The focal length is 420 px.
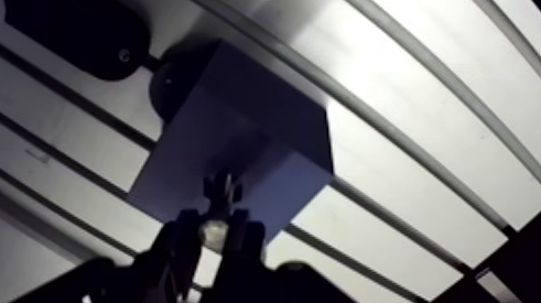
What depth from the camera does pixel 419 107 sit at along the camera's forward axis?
0.246 m

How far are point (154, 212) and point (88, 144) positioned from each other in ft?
0.334

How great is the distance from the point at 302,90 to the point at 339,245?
0.124m

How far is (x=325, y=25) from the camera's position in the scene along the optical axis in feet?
0.741

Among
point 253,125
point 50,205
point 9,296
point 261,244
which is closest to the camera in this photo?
point 261,244

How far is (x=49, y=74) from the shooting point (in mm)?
246

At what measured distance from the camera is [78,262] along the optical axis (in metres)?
0.313

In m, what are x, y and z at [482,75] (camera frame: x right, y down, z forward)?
(0.128, -0.049, 0.232)

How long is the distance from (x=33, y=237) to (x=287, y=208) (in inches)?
9.13

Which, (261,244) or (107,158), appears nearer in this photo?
(261,244)

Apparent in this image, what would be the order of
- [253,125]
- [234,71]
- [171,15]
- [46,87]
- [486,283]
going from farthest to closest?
[486,283], [46,87], [171,15], [234,71], [253,125]

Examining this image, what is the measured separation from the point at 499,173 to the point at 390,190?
8.2cm

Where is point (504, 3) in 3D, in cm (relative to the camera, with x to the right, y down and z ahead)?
(13.4, -8.9, 20.9)

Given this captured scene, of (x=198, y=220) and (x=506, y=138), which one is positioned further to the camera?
(x=506, y=138)

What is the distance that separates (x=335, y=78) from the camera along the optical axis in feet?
0.788

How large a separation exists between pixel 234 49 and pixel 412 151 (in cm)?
13.4

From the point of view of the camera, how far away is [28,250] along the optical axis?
311 millimetres

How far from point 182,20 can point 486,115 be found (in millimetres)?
200

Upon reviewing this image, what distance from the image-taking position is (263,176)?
0.192 meters

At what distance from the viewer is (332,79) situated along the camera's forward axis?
0.248 meters

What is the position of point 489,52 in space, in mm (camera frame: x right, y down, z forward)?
(130, -62, 225)

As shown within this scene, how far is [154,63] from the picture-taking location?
0.792 ft

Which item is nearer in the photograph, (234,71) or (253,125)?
(253,125)
